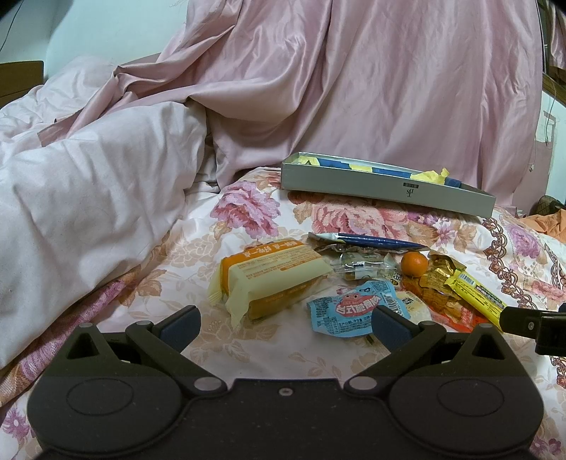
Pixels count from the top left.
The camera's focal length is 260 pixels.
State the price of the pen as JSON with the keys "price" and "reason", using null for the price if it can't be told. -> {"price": null, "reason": "The photo doesn't show what the pen cost."}
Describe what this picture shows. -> A black gripper faces a floral-patterned cloth holding several packaged items, a blue pen, a small orange ball-like object and a shallow grey box, with pink and white fabric behind them.
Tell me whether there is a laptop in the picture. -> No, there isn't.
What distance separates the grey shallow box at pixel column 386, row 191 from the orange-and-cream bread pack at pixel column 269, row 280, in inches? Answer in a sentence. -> It comes to 8.5in.
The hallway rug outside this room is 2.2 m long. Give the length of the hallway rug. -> The hallway rug is 2.2 m long.
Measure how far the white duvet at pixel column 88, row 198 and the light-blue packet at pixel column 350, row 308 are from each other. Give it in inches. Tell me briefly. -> Roughly 10.3in in a straight line.
